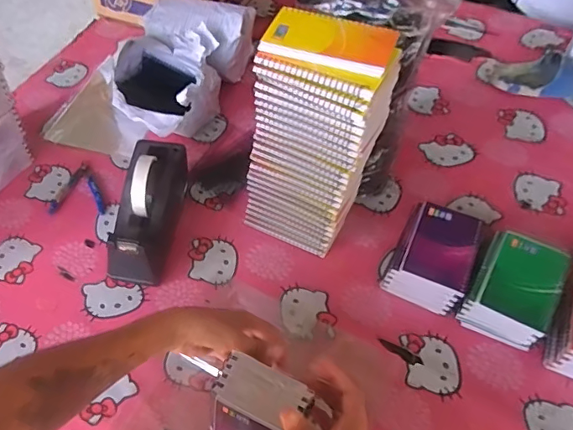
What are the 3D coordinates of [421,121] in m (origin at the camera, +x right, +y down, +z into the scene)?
(0.225, -0.155, 0.963)

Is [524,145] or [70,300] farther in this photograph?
[524,145]

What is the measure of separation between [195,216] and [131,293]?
16.9cm

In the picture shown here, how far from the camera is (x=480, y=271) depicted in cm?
69.7

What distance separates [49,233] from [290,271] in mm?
377

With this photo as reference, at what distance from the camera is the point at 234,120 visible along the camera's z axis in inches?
36.26

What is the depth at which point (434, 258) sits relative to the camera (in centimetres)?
68.0

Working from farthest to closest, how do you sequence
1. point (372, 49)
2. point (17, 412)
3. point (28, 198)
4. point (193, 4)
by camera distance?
point (193, 4) > point (28, 198) > point (372, 49) > point (17, 412)

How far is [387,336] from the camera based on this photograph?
2.170 ft

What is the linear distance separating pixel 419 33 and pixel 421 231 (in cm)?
24.6

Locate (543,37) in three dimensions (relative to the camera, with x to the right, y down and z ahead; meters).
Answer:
(0.494, -0.342, 1.170)

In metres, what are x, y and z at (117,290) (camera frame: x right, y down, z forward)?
(-0.245, 0.109, 0.654)

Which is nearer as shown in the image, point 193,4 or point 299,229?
point 299,229

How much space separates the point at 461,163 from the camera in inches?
35.69

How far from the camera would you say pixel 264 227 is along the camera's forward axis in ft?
2.45

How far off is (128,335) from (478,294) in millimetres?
443

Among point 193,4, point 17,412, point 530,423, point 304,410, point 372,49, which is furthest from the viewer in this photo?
point 193,4

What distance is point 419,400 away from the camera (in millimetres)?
616

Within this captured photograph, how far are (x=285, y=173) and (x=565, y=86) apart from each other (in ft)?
2.05

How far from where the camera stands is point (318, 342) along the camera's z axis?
2.118 feet

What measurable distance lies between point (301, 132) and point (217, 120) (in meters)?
0.34

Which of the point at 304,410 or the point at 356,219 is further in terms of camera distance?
the point at 356,219

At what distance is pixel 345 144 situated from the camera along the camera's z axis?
58.2cm
